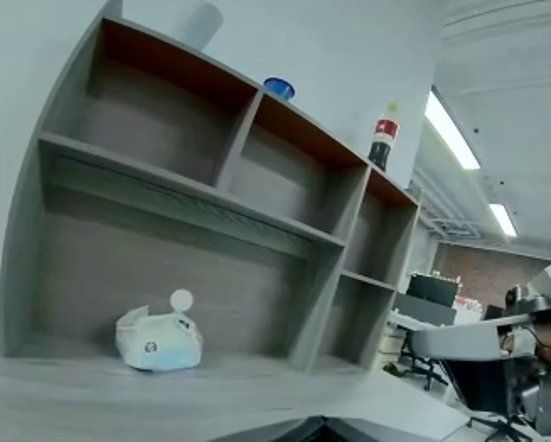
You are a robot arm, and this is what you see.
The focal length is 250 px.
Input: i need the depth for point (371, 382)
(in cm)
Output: It's roughly 56.3 cm from the lens.
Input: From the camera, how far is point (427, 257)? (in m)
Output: Somewhere near 4.741 m.
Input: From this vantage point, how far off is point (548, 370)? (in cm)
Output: Its depth is about 10.4 cm.
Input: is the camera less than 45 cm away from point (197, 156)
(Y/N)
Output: N.
